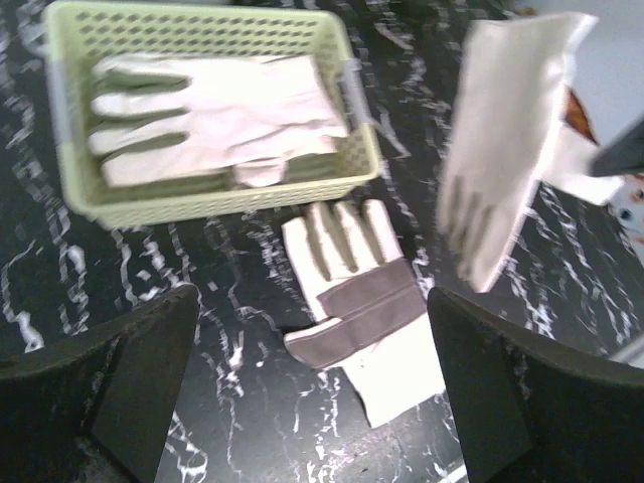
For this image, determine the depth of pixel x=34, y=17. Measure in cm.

around 43.1 cm

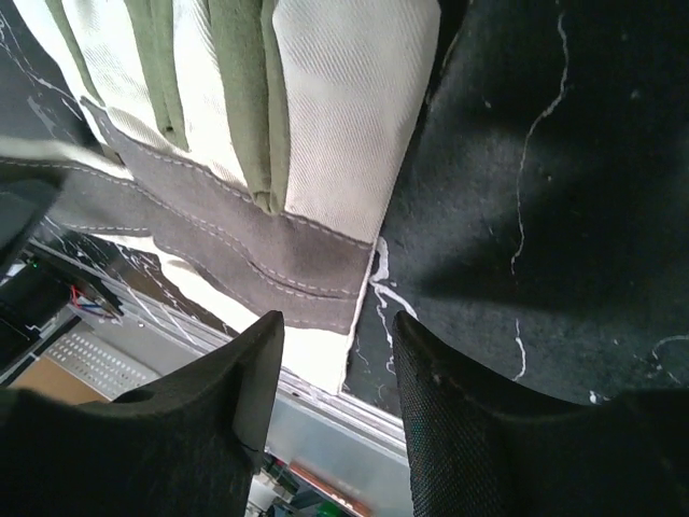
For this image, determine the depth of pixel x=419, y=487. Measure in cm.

around 10.4 cm

